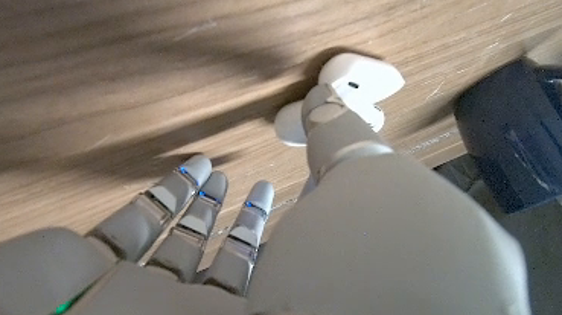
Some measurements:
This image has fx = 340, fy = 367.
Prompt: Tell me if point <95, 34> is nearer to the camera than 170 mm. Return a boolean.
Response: true

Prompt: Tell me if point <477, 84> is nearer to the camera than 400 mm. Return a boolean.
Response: true

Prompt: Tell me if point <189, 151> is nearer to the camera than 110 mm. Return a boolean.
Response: false

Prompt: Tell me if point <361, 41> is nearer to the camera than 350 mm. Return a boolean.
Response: true

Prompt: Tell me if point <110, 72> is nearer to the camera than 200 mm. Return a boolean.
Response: true

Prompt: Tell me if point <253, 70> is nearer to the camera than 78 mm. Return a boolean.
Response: false

